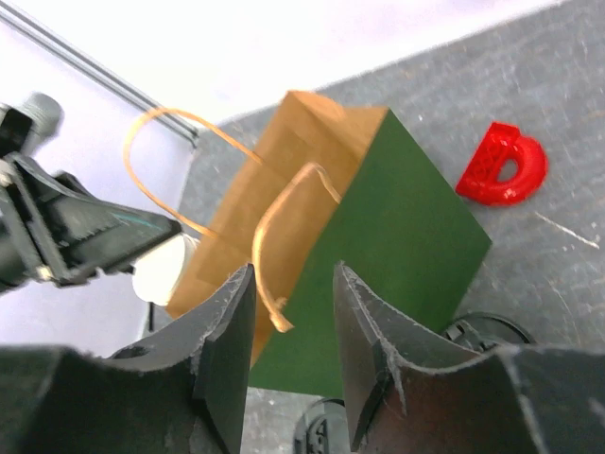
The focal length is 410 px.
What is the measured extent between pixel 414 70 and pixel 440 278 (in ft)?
1.236

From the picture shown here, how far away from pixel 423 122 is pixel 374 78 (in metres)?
0.147

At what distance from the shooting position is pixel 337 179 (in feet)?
1.297

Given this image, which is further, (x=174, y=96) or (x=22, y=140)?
(x=174, y=96)

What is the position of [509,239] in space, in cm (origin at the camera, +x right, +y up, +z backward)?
(23.0, -1.4, -45.4)

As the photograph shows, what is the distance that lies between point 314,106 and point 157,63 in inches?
24.18

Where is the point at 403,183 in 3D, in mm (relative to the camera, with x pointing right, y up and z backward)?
(75, 33, -303)

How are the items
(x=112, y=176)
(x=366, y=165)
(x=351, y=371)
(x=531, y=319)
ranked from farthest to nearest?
1. (x=112, y=176)
2. (x=531, y=319)
3. (x=366, y=165)
4. (x=351, y=371)

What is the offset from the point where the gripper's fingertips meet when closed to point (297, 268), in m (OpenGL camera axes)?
(-0.002, -0.024, -0.260)

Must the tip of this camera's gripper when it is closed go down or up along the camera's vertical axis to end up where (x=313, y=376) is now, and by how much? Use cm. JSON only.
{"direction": "down", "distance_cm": 9.1}

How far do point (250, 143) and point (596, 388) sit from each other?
82.6 cm

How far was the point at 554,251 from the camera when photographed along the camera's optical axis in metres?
0.422

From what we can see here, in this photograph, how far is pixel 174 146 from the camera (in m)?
1.006

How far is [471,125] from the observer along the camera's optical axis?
536 millimetres

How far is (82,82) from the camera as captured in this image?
2.748ft

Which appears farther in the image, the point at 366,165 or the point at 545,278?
the point at 545,278

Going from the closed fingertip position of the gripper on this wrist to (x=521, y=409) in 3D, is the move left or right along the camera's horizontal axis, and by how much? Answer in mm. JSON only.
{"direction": "right", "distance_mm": 21}

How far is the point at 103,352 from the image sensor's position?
0.833m

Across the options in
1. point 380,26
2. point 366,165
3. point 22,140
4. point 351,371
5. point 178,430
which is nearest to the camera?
point 178,430

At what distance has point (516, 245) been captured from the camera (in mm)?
447

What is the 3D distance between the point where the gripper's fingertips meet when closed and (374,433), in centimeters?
7.6

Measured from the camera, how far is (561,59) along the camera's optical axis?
494 mm

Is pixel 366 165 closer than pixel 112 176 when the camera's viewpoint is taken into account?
Yes

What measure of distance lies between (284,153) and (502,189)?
266 mm

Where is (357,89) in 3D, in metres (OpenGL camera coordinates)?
(0.094, 0.234, -0.696)

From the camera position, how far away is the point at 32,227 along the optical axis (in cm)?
30.0

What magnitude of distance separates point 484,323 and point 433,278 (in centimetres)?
7.0
